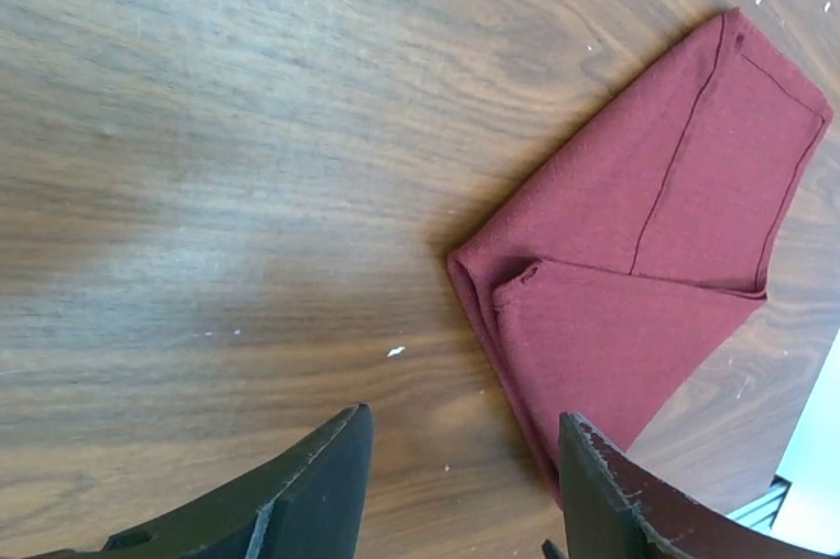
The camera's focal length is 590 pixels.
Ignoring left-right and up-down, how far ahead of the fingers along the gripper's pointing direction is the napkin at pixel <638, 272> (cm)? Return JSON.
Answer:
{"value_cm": 19.0}
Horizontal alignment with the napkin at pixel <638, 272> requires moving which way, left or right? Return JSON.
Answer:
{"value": "right"}
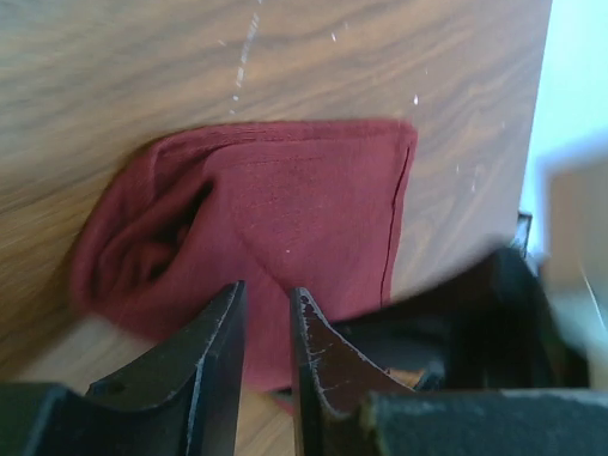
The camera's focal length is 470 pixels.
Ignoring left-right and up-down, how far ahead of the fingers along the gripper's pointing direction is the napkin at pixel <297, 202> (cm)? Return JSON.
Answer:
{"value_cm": 7.0}
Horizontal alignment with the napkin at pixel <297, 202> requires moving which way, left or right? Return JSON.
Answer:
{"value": "right"}
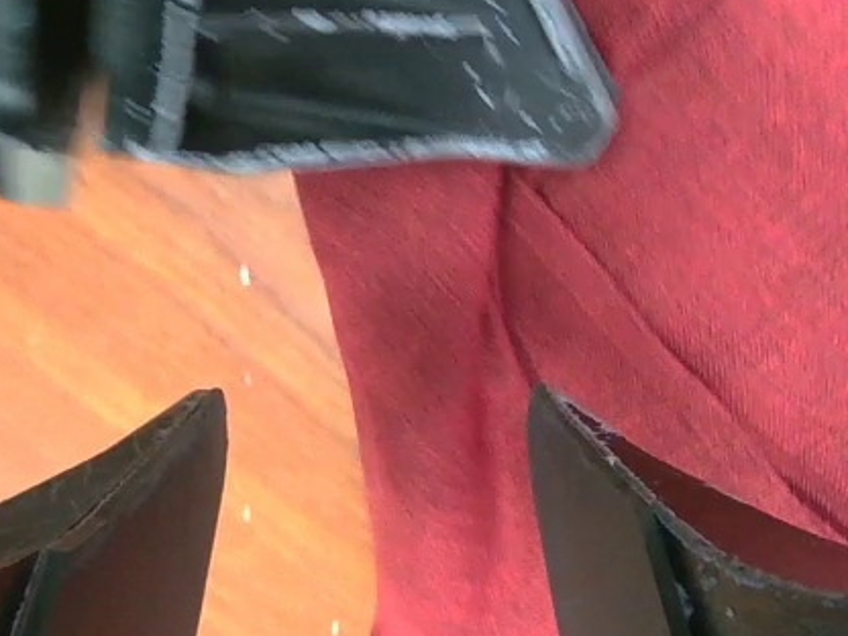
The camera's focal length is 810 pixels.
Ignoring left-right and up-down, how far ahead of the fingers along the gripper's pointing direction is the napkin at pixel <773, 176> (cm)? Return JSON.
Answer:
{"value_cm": 4.0}
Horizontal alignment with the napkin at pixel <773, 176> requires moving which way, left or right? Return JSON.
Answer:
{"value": "right"}
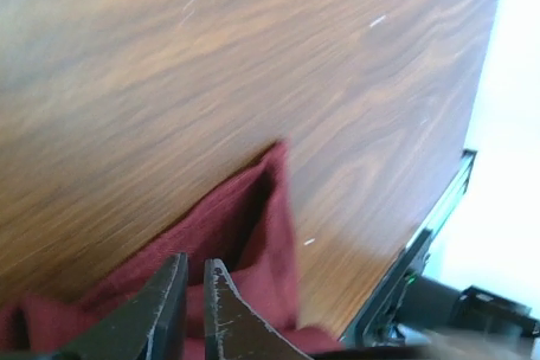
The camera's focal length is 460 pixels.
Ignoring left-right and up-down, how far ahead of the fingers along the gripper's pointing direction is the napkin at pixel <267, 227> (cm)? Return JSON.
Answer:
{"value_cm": 5.8}
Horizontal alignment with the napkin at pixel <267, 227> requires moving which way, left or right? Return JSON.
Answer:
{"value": "right"}
